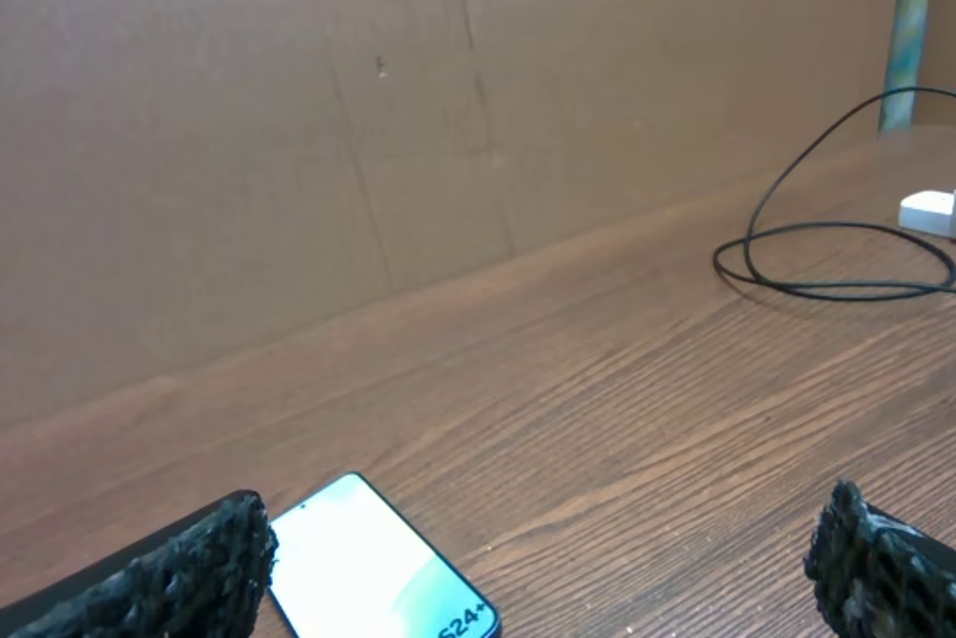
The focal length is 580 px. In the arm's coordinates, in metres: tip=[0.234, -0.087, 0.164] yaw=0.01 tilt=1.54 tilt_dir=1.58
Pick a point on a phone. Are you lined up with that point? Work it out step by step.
Phone: at (365, 583)
Going straight down, the gripper lands: below the image
Gap right in the image ≈ -0.119 m
Gap up in the image ≈ 0.129 m
Image right, in the arm's axes = (cos(yaw), sin(yaw)) = (cos(0.01), sin(0.01)) = (1.000, 0.010)
Image up, in the arm's axes = (-sin(yaw), cos(yaw)) = (-0.010, 1.000)
Move = gap right · image right + gap up · image up = -0.119 · (1.000, 0.010) + 0.129 · (-0.010, 1.000) = (-0.120, 0.128) m
New position = tip + move = (0.234, -0.087) + (-0.120, 0.128) = (0.114, 0.041) m
Distance to move = √((-0.120)² + 0.128²) = 0.175 m
Lined up (within 0.02 m)? 0.175 ≥ 0.02, so no
